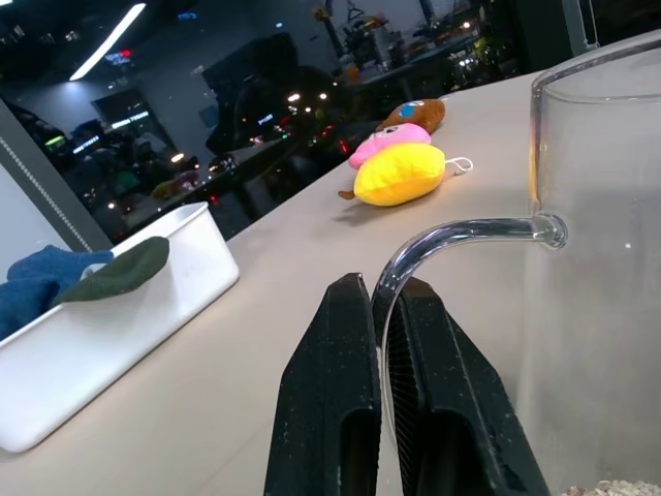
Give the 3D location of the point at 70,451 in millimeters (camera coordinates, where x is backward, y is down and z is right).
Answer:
(-302, 149, -194)

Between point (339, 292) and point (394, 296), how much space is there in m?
0.011

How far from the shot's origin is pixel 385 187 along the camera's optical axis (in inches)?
15.89

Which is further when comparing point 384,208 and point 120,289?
point 384,208

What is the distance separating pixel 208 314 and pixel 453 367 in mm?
370

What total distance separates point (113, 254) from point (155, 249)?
108mm

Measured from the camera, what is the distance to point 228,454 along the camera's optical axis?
0.222 metres

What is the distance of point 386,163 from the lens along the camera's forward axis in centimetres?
40.5

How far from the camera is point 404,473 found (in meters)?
0.068

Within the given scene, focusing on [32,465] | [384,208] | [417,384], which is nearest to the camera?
[417,384]

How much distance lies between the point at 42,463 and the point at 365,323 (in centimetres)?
35.7

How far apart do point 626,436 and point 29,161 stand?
2.699 feet

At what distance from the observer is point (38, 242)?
657 mm

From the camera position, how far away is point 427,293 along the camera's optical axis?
80 mm

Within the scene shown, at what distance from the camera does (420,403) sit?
0.197ft

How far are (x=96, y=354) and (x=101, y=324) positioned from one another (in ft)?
0.085

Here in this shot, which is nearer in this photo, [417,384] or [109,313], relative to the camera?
[417,384]

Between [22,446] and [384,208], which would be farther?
[384,208]

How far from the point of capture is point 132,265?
0.337 metres

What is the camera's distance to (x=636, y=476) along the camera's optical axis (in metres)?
0.129

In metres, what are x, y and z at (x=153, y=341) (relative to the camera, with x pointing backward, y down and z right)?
(-0.379, 0.084, -0.165)

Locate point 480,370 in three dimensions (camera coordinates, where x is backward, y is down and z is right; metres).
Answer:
(-0.065, 0.019, 0.024)

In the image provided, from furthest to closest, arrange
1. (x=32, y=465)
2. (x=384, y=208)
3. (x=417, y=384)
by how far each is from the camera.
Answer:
(x=384, y=208) → (x=32, y=465) → (x=417, y=384)
